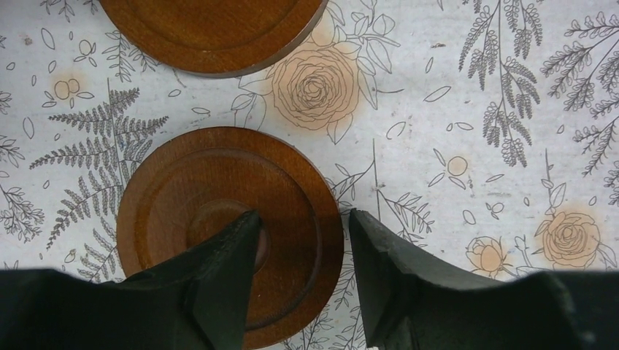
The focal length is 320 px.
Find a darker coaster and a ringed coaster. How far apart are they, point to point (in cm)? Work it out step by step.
Darker coaster: at (224, 171), depth ~ 14.6 cm
Ringed coaster: at (217, 38), depth ~ 13.7 cm
Gap in the image plane ~ 5.9 cm
Depth gap = 14.6 - 13.7 = 0.9 cm
Distance = sqrt(gap in the image plane**2 + depth gap**2) = sqrt(5.9**2 + 0.9**2) = 6.0 cm
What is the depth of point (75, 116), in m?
0.155
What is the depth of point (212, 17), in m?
0.137
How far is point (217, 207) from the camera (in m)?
0.150
